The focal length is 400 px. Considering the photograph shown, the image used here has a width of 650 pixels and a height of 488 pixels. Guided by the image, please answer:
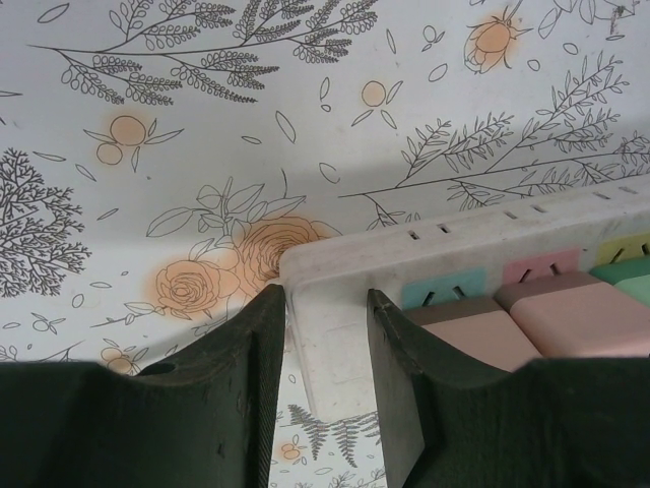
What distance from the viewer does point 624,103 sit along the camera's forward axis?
0.17m

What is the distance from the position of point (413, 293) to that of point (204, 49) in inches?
4.51

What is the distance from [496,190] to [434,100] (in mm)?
52

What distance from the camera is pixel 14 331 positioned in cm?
16.6

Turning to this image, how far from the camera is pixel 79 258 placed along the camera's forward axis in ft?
0.51

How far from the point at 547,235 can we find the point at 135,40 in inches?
6.41

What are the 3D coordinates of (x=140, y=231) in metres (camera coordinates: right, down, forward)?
(-0.071, -0.005, 0.156)

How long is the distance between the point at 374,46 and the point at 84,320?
161 millimetres

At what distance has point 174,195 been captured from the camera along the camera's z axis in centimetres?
15.3

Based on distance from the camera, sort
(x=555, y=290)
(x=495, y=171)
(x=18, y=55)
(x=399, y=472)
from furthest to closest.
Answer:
(x=495, y=171), (x=555, y=290), (x=18, y=55), (x=399, y=472)

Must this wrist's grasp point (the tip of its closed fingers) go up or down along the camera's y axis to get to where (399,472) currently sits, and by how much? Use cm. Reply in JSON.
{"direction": "down", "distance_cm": 2.9}

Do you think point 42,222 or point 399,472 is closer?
point 399,472

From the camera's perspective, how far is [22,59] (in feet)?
0.41

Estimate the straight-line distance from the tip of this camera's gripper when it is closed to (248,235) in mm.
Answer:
42

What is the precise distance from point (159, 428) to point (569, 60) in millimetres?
187

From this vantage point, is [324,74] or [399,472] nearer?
[399,472]

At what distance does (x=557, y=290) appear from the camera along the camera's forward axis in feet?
0.48

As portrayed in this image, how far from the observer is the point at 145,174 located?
14.7 centimetres

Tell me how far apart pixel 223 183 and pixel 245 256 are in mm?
33

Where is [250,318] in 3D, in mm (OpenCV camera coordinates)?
(-19, 20, 107)

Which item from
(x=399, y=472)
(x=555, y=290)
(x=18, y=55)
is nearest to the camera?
(x=399, y=472)

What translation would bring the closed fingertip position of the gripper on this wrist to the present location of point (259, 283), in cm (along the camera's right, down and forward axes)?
(-2.8, -0.2, 2.6)

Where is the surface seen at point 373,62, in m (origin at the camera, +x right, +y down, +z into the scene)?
(0.019, -0.066, 0.144)

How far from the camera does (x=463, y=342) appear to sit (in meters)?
0.13

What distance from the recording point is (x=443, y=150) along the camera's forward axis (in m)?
0.16

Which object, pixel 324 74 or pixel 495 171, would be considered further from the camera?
pixel 495 171

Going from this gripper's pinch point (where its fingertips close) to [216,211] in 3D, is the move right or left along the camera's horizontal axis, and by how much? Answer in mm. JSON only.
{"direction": "left", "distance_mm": 43}
